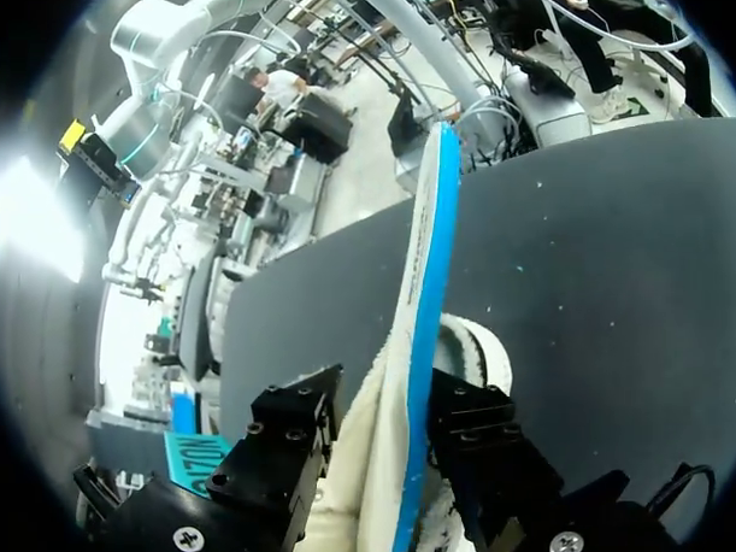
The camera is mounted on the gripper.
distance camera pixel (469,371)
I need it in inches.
4.2 inches
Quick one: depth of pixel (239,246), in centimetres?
291.9 centimetres
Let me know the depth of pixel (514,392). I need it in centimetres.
12.7 centimetres
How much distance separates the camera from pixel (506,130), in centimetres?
73.8 centimetres
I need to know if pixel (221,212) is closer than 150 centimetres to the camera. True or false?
false
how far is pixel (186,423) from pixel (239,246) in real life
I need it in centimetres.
238.3 centimetres
